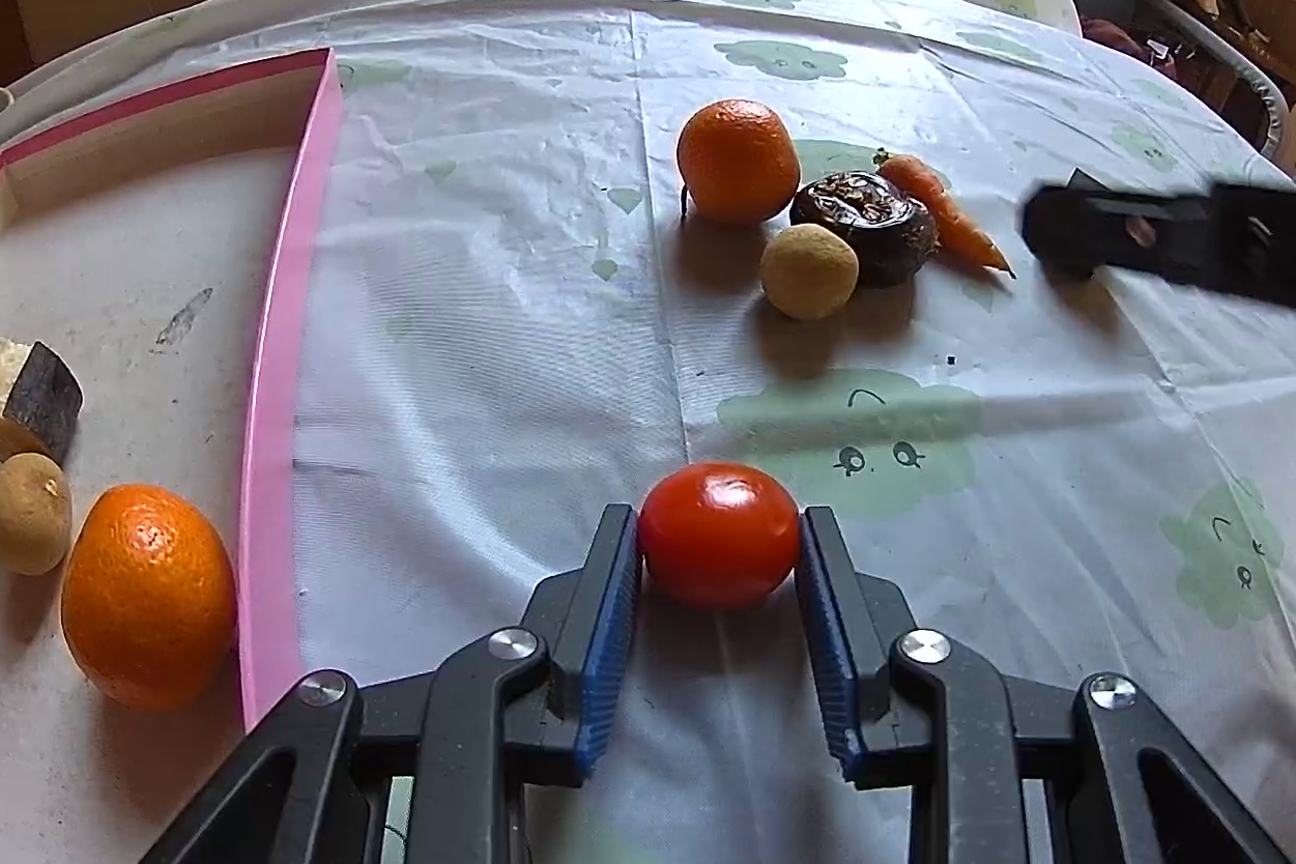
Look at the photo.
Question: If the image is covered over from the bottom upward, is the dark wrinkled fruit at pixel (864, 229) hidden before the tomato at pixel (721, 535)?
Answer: No

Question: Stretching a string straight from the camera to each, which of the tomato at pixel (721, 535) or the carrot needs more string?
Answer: The carrot

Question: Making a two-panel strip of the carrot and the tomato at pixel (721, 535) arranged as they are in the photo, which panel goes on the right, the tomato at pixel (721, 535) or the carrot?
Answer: The carrot

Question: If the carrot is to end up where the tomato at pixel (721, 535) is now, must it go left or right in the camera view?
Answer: Left

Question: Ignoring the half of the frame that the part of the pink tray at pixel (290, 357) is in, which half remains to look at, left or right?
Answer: Right

